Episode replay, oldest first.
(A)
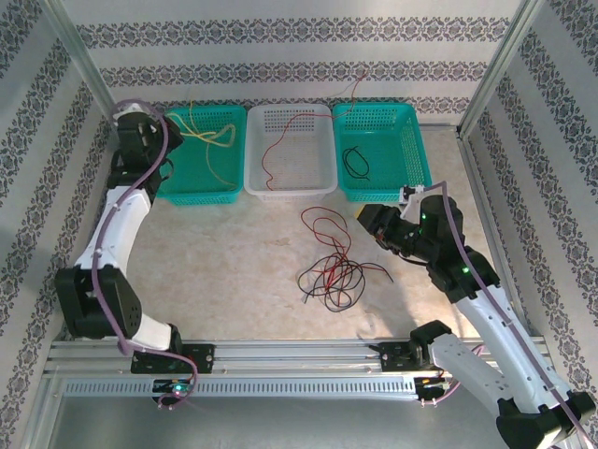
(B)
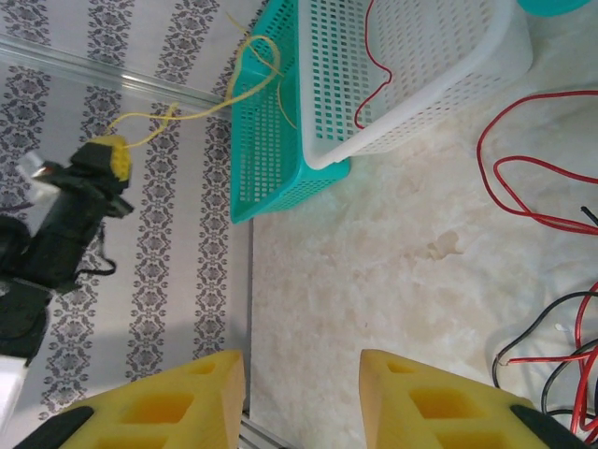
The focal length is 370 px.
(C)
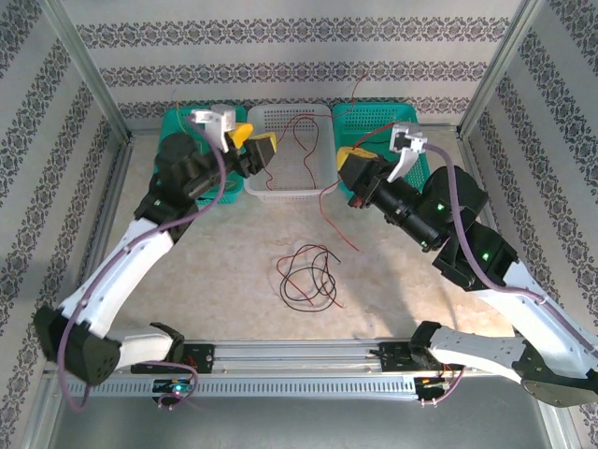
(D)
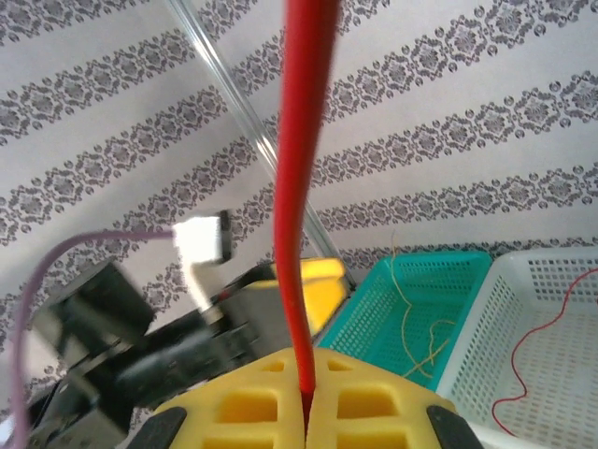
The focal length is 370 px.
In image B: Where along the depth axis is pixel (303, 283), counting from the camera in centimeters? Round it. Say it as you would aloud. Sixty-two centimetres
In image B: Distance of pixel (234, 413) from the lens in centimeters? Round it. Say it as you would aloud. Eight centimetres
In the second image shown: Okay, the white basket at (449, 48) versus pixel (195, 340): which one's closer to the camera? The white basket at (449, 48)
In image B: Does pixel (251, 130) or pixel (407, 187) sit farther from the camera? Pixel (251, 130)
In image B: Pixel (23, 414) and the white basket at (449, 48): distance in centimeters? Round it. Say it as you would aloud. Eighty-six centimetres
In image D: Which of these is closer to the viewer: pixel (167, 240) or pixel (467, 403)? Pixel (467, 403)
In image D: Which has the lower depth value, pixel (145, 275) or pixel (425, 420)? Pixel (425, 420)
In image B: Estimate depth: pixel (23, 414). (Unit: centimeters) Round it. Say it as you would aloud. Sixty-three centimetres
